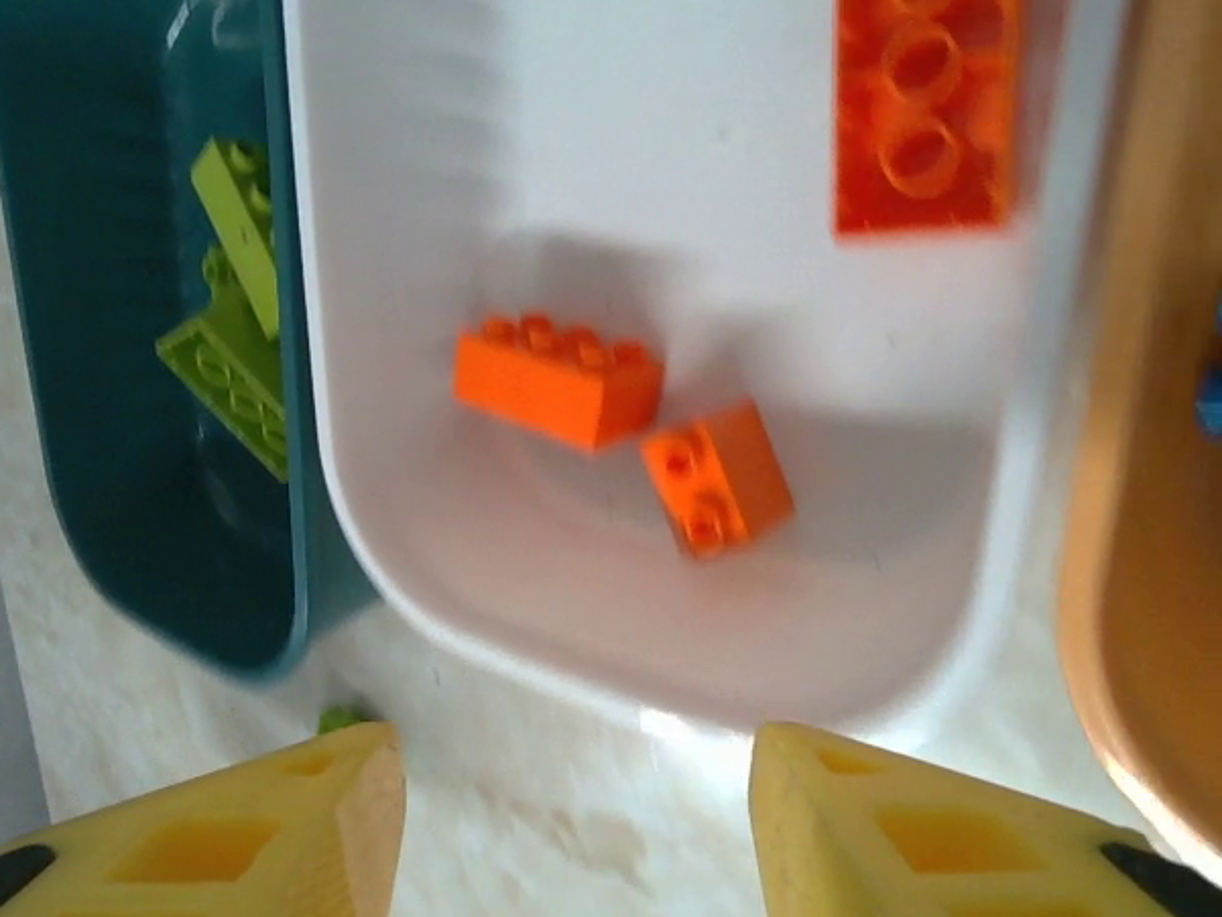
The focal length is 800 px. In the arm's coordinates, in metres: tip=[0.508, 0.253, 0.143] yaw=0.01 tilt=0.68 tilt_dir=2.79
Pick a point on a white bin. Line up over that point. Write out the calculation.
White bin: at (531, 127)
Where the gripper would land: (886, 511)
Error right in the image: about -0.102 m
Error up in the image: about 0.097 m
Image right, in the arm's axes = (cos(yaw), sin(yaw)) = (cos(0.01), sin(0.01)) = (1.000, 0.010)
Image up, in the arm's axes = (-sin(yaw), cos(yaw)) = (-0.010, 1.000)
Move = error right * image right + error up * image up = -0.102 * (1.000, 0.010) + 0.097 * (-0.010, 1.000) = (-0.103, 0.096) m
New position = tip + move = (0.508, 0.253) + (-0.103, 0.096) = (0.405, 0.349) m
Distance to move = sqrt((-0.103)^2 + 0.096^2) = 0.141 m
Lined up before moving (within 0.02 m)? 0.141 >= 0.02, so no
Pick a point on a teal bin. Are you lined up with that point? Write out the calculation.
Teal bin: at (104, 371)
Where the gripper would land: (886, 511)
Error right in the image: about -0.293 m
Error up in the image: about 0.021 m
Image right, in the arm's axes = (cos(yaw), sin(yaw)) = (cos(0.01), sin(0.01)) = (1.000, 0.010)
Image up, in the arm's axes = (-sin(yaw), cos(yaw)) = (-0.010, 1.000)
Move = error right * image right + error up * image up = -0.293 * (1.000, 0.010) + 0.021 * (-0.010, 1.000) = (-0.293, 0.018) m
New position = tip + move = (0.508, 0.253) + (-0.293, 0.018) = (0.215, 0.271) m
Distance to move = sqrt((-0.293)^2 + 0.018^2) = 0.294 m
Lined up (within 0.02 m)? 0.294 >= 0.02, so no
